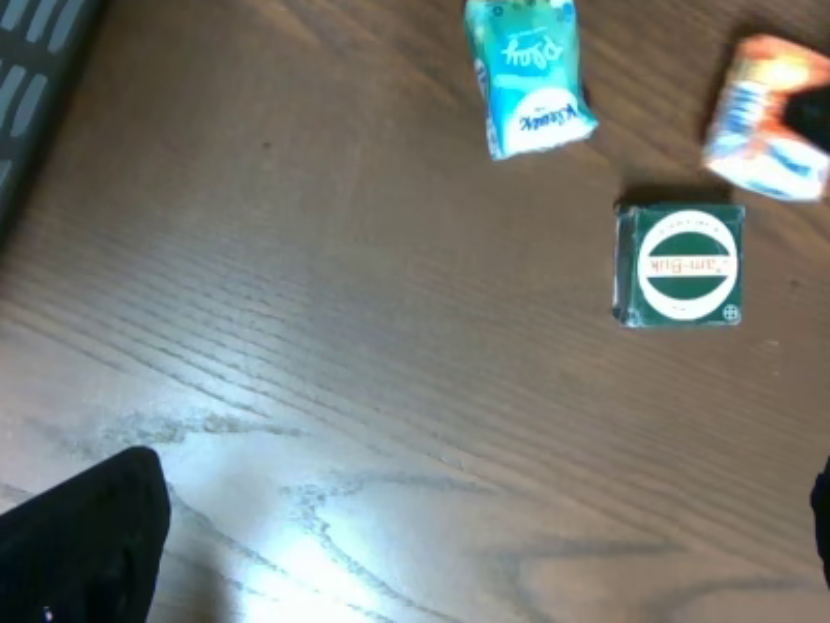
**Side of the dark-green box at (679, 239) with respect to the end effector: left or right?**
Right, I think.

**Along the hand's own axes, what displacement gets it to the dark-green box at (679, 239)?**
Move 98 mm to the right, 72 mm down and 238 mm forward.

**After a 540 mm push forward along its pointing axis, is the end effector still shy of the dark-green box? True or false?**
false

